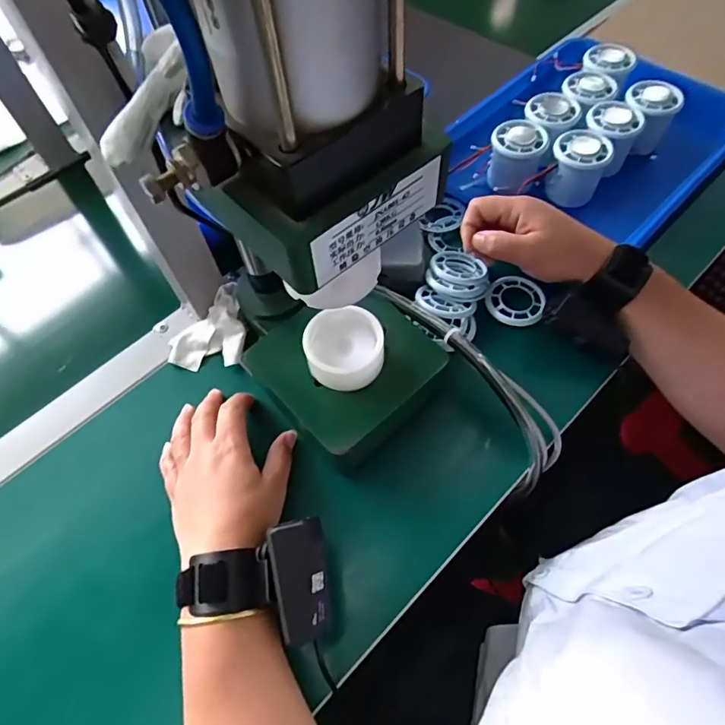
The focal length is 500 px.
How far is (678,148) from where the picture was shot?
607 mm

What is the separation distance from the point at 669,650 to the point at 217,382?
1.231 feet

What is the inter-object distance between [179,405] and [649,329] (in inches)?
16.23

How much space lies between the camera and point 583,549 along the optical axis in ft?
1.206

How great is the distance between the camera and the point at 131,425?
441 mm

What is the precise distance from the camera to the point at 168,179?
20.4cm

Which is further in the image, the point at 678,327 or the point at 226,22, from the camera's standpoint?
the point at 678,327

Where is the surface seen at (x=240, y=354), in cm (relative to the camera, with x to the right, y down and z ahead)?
(-11.1, -0.7, 45.5)

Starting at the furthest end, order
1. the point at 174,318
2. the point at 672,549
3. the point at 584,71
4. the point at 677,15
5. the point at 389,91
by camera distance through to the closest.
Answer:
the point at 677,15 > the point at 584,71 > the point at 174,318 > the point at 672,549 > the point at 389,91

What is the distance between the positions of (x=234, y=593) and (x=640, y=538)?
258mm

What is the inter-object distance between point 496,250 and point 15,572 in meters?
0.464

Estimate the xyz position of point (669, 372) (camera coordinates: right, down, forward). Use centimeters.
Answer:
(26.0, 0.9, 42.4)

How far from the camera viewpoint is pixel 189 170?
202 mm

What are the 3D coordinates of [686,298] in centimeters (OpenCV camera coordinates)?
(27.6, -5.5, 42.5)

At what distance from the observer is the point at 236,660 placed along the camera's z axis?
0.289 metres

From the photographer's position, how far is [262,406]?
440 mm

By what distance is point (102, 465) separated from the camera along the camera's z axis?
16.81 inches

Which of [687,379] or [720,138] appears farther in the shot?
[720,138]

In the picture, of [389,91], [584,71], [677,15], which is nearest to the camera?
[389,91]

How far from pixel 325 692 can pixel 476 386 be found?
0.263m

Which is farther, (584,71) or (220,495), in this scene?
(584,71)

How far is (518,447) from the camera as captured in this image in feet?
1.462

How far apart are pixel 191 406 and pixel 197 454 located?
2.95 inches
